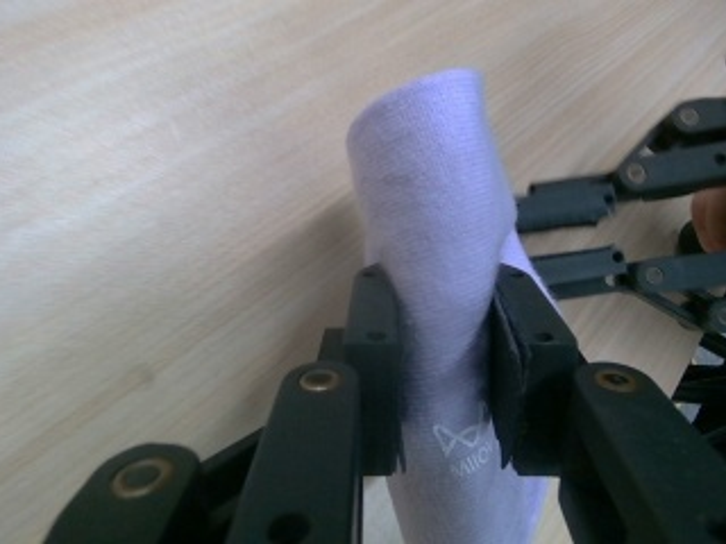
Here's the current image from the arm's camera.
**Question:** For this image, determine the depth of point (711, 153). A rough figure will do.
**Answer:** 132 millimeters

**Question:** I want the depth gap: how far behind point (470, 121) is point (674, 96)? A rough figure will do.
**Answer:** 166 millimeters

**Question:** Compute the depth of point (302, 245) in camera coordinates. A rough figure will do.
**Answer:** 133 millimeters

**Question:** How far away from the viewer does point (389, 173) sit? A rough figure will do.
**Answer:** 87 millimeters

